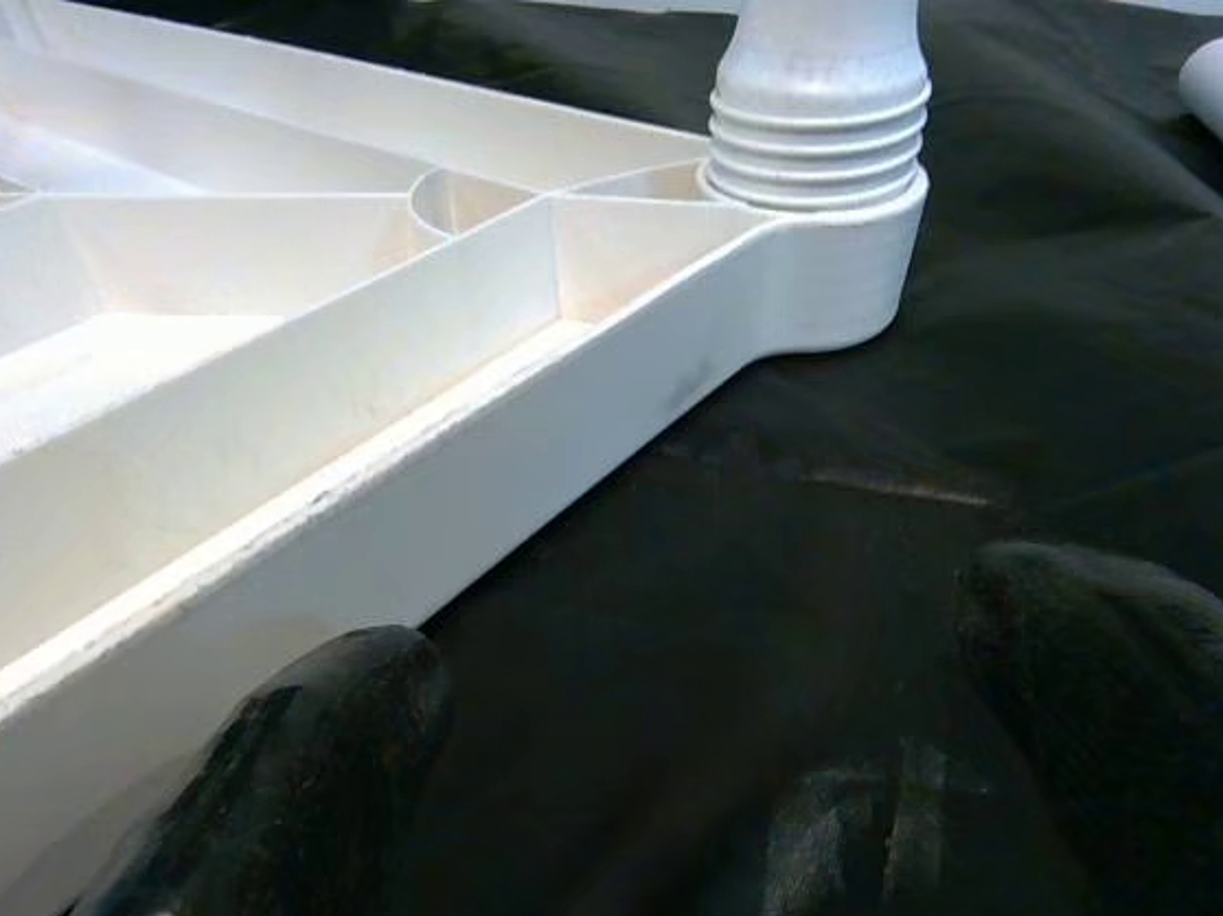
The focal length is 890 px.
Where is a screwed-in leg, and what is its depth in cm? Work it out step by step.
Location: (814, 99)
Endpoints: (711, 106), (926, 106)
Span in pixels = 926 - 711 = 215 px
Physical span ≈ 4.6 cm
Depth = focal length × physical span / span in pixels = 890 × 4.6 / 215 = 19.0 cm
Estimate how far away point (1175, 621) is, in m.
0.074
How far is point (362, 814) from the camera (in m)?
0.075
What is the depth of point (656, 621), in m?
0.155
